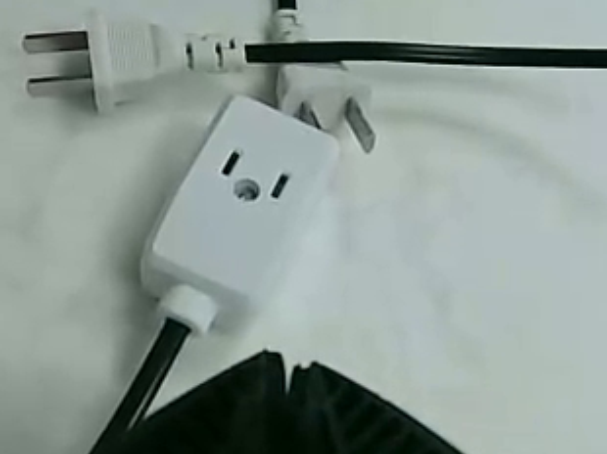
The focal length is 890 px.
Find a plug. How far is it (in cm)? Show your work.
Location: (222, 243)
Edge pixels: (180, 187), (292, 249)
Apparent size = √((292 − 180)² + (249 − 187)²) = 128 px
True size ≈ 2.7 cm
Depth = focal length × true size / apparent size = 890 × 2.7 / 128 = 18.8 cm
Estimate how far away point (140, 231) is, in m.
0.203
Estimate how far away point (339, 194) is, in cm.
22.0
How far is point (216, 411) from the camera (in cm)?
12.2
